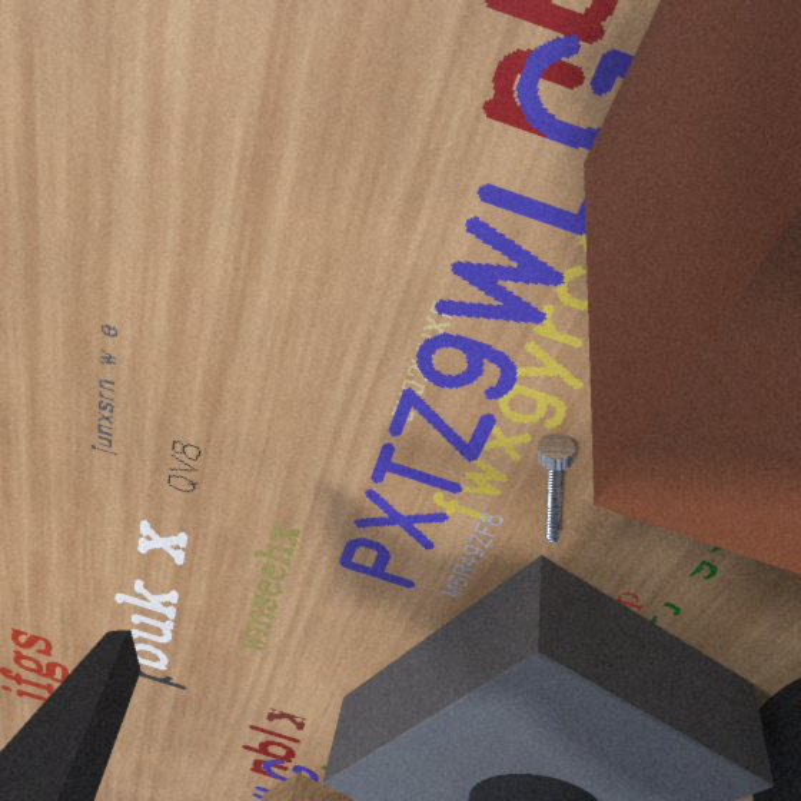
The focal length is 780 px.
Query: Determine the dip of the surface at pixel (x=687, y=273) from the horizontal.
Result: 90 deg
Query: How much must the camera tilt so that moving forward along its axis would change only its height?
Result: 40 deg
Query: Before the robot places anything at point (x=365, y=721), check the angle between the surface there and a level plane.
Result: 90 deg
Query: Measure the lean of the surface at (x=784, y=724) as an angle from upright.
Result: 0 deg
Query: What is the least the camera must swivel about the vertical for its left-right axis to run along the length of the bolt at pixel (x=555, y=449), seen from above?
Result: 85 deg
